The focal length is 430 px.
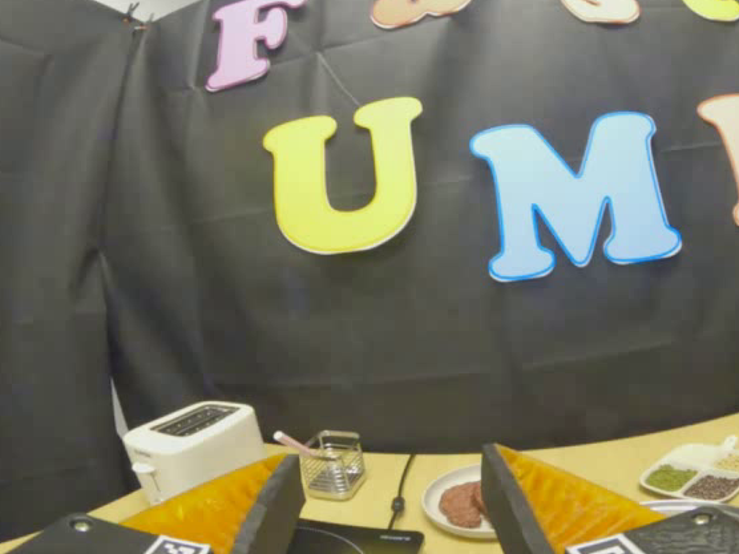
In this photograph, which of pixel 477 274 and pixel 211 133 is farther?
pixel 211 133

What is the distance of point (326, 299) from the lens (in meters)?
0.849

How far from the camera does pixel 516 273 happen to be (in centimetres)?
74.3

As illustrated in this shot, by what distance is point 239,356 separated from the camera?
901mm

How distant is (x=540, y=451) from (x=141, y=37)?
1.692 metres

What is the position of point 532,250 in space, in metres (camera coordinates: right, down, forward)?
(0.297, -0.052, 0.735)

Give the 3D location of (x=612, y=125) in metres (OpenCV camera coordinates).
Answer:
(0.474, -0.330, 0.684)

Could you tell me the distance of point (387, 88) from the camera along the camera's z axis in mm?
820

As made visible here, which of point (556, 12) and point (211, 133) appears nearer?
point (556, 12)

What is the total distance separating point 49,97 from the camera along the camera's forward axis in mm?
831

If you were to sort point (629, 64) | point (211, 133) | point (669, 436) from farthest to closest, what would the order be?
point (211, 133) → point (629, 64) → point (669, 436)

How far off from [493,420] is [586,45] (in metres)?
0.902

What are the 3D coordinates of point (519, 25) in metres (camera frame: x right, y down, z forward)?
(0.322, -0.619, 0.734)

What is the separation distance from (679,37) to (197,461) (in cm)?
132.4

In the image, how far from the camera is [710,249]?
619 mm

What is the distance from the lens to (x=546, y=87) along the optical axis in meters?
0.723

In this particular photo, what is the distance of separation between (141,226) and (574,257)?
39.03 inches

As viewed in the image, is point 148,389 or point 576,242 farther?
point 148,389

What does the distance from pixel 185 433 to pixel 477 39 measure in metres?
1.017

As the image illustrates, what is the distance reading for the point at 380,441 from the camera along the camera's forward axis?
815 millimetres

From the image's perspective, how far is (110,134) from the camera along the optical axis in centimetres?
101.6

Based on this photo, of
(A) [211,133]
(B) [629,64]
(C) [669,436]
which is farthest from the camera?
(A) [211,133]

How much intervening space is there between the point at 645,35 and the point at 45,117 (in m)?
1.520
